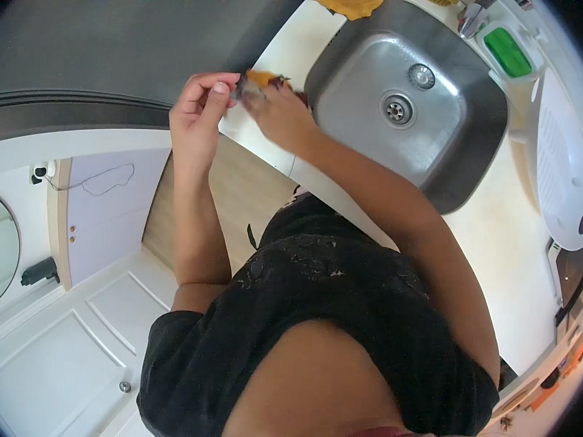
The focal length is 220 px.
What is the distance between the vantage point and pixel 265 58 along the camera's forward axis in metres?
0.328

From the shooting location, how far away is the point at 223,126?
0.381 meters

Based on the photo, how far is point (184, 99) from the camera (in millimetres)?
181

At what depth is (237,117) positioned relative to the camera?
0.368 metres

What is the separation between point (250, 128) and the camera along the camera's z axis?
0.371m

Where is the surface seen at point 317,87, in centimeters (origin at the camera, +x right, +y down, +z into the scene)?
(6.9, -31.8, 47.6)

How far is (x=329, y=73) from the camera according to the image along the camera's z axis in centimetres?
46.7

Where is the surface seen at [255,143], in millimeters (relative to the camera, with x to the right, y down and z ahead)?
(-62, -133, 379)

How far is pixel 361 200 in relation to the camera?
307mm

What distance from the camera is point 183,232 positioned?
0.868 ft

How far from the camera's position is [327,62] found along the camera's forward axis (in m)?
0.453

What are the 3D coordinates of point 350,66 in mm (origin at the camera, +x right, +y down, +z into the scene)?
(156, -386, 461)
